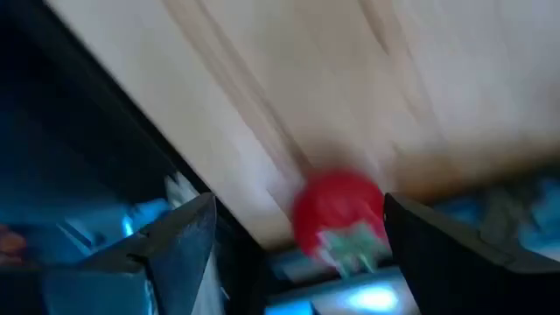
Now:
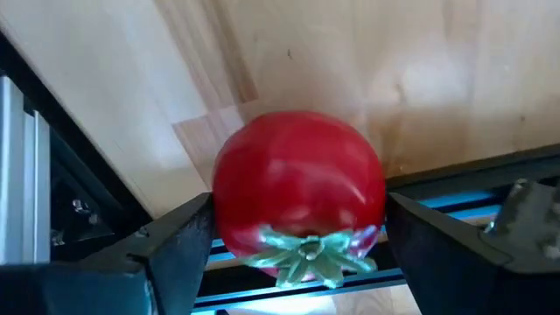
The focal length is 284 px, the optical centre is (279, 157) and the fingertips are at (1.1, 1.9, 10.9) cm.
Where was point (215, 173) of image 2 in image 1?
[292, 212]
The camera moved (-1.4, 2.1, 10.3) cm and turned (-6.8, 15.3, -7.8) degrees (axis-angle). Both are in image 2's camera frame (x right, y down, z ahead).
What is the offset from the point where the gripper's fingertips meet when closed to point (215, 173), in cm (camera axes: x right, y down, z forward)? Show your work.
Match in image 1: (292, 212)
Lens distortion: small
Without the rotation = (292, 212) rotated by (6.8, -15.3, 7.8) degrees = (210, 175)
Parallax in x = 210 - 215 = -5 px, too small to triangulate
Depth: about 10.2 cm
Right of the camera = (x - centre x) * depth / focal length = (215 - 279) * 10.2 / 284 = -2.3 cm
Down from the camera = (y - centre y) * depth / focal length = (173 - 157) * 10.2 / 284 = 0.6 cm
From the fingertips = (right, down, depth) - fingertips = (-2.3, 0.6, 10.2) - (1.1, 1.9, 10.9) = (-3.4, -1.3, -0.7) cm
Would closing now pinch that exact spot? maybe
